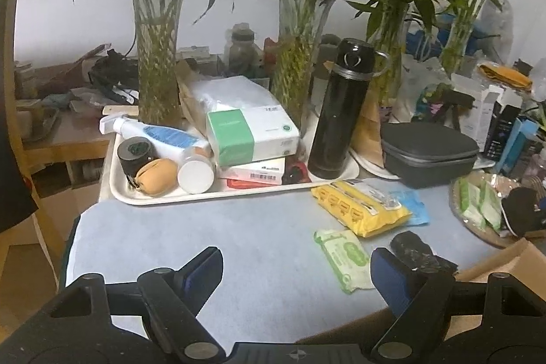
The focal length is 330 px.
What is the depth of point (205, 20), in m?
0.956
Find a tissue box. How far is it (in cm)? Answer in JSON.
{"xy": [252, 136], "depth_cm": 49.2}
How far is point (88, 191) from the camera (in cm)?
75.8
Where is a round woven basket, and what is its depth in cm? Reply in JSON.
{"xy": [463, 211], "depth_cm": 54.4}
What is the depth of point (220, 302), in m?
0.352
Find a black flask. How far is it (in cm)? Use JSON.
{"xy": [342, 110], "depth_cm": 51.0}
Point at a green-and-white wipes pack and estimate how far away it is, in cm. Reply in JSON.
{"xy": [342, 259], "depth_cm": 41.4}
